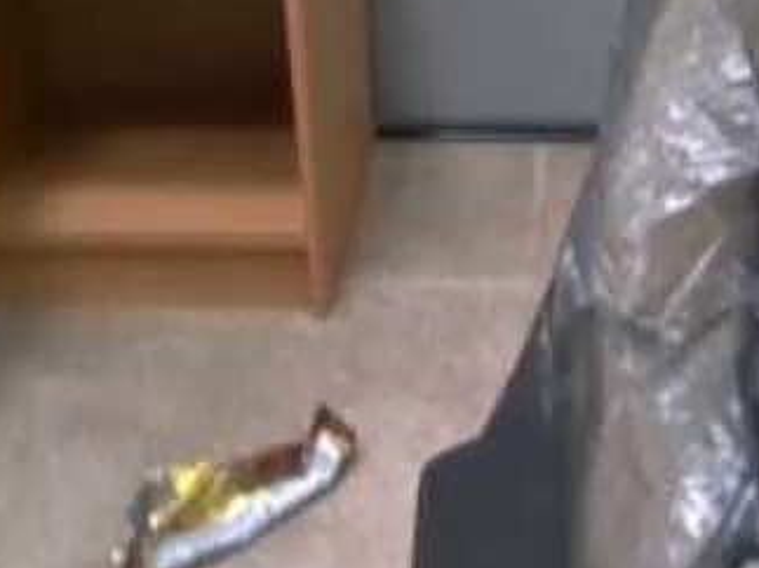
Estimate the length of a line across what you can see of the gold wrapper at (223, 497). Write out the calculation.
Physical size ~ 19.1 cm
Edges: (120, 545), (355, 437)
Size in pixels = sqrt((355 - 120)**2 + (545 - 437)**2) = 259 px
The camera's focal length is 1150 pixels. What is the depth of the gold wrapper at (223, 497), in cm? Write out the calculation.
Distance from the camera = focal length * physical size / size in pixels = 1150 * 19.1 / 259 = 84.8 cm
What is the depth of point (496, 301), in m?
1.087
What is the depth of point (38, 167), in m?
1.155
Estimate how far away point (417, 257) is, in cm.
114.6
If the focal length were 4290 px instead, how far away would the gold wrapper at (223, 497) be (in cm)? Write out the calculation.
Distance from the camera = focal length * physical size / size in pixels = 4290 * 19.1 / 259 = 316.4 cm
